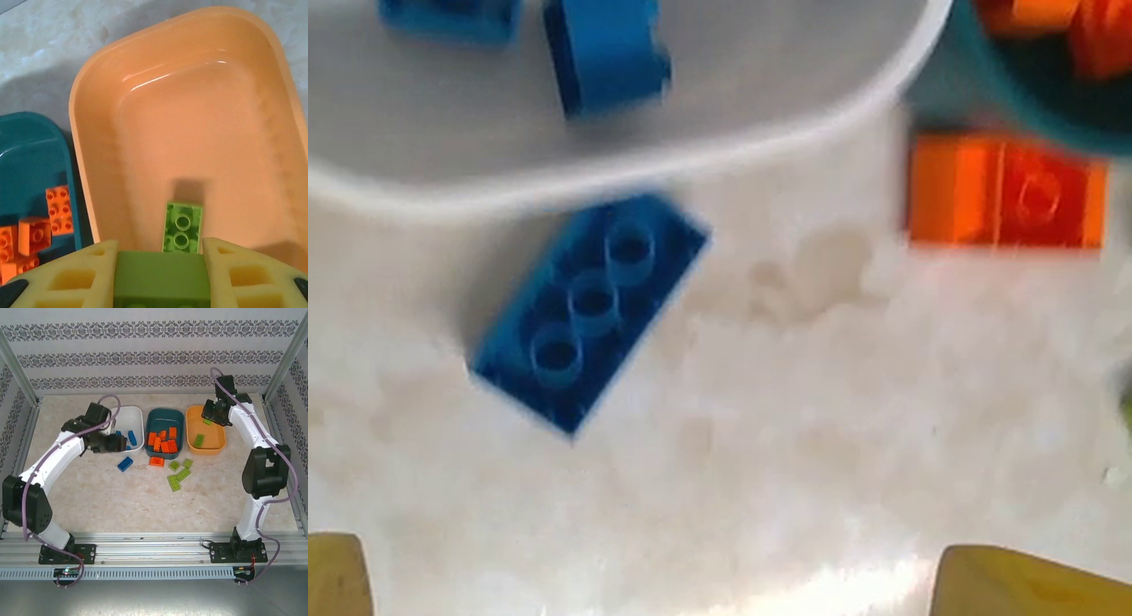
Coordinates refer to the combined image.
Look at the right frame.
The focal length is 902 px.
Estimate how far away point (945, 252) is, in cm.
27.5
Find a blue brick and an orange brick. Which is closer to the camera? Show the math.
Blue brick: at (589, 304), depth: about 22.9 cm
Orange brick: at (1005, 192), depth: about 25.7 cm
Comparison: 22.9 < 25.7
Answer: blue brick
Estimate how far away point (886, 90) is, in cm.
19.0
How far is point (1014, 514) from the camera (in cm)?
28.7
